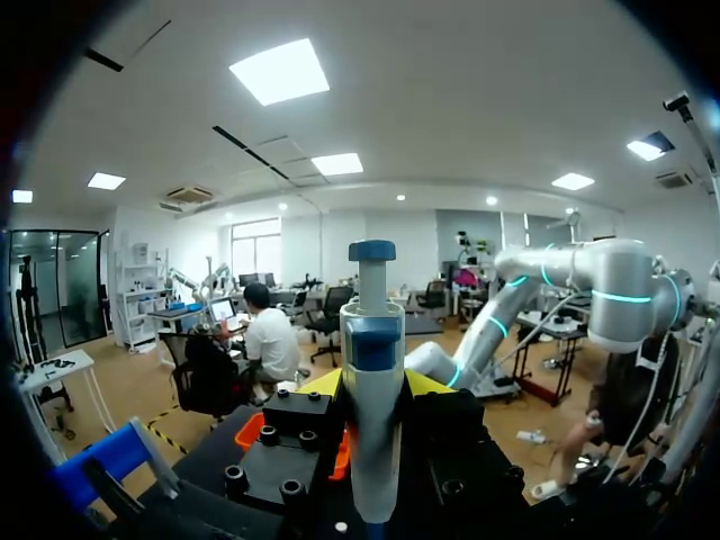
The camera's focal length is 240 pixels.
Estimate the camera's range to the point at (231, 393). 1132 millimetres.
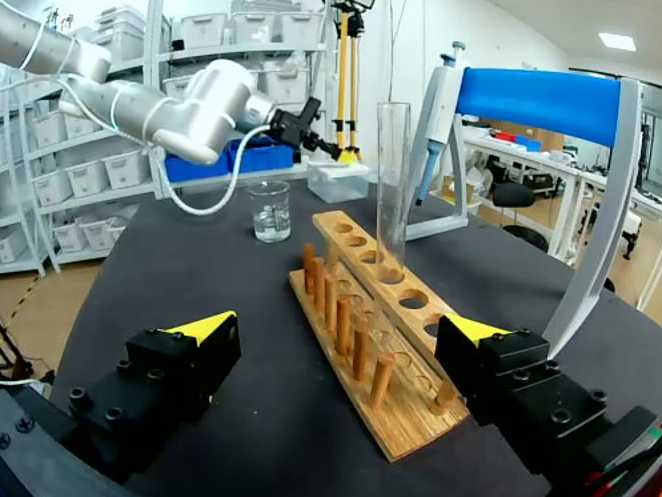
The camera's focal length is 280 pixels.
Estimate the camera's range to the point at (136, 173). 1503 millimetres.
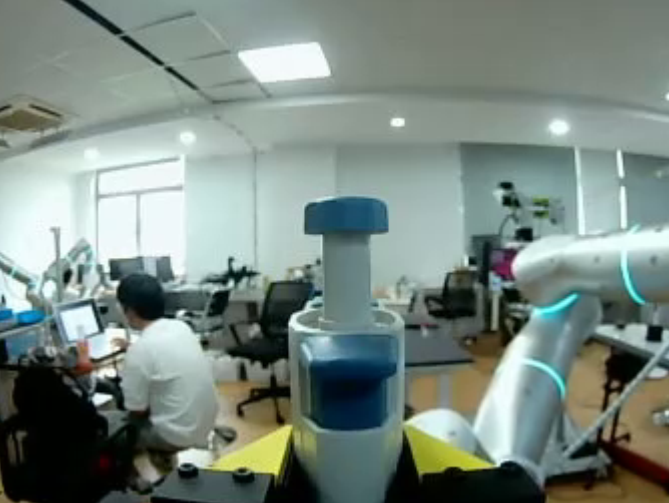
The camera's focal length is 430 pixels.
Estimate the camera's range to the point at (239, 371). 3720 millimetres.
